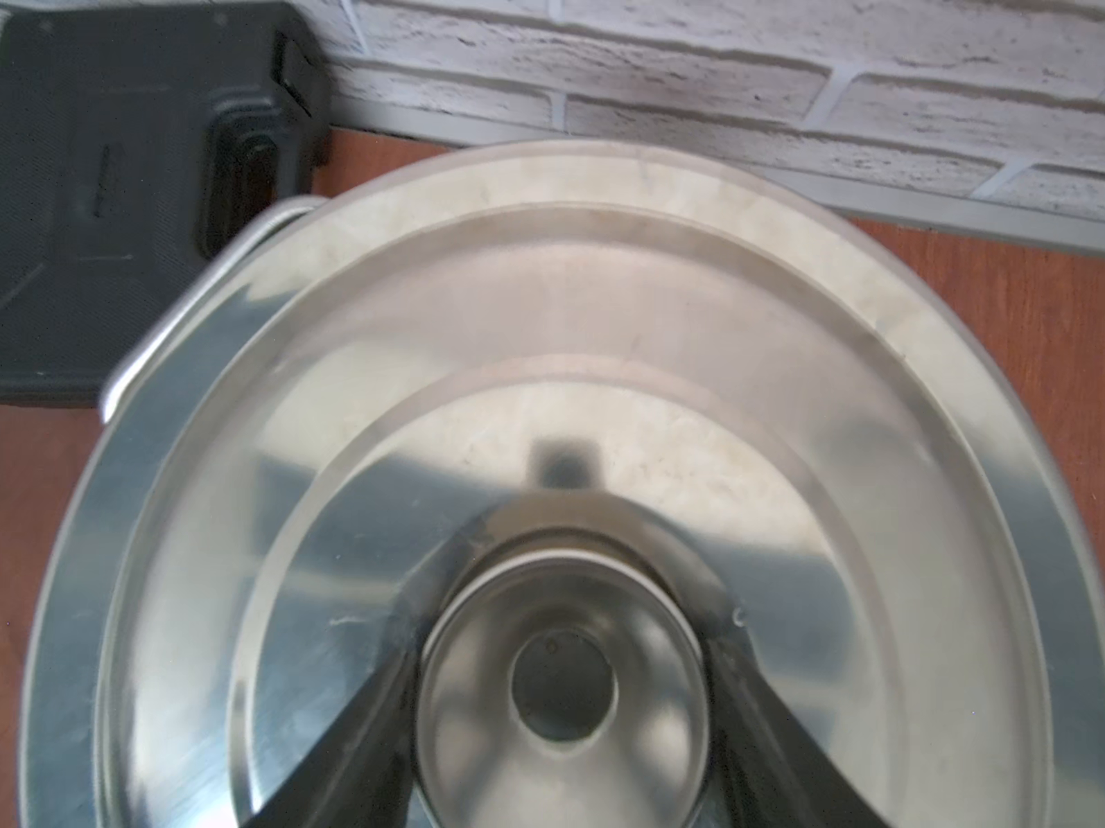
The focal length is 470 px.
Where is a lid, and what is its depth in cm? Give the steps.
Pixel: (608, 388)
Edge pixels: (80, 486), (1064, 486)
Span in pixels = 1064 - 80 = 984 px
Real span ≈ 22.0 cm
Depth = focal length × real span / span in pixels = 470 × 22.0 / 984 = 10.5 cm
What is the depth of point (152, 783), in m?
0.101
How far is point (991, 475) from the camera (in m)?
0.104
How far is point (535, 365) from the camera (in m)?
0.109
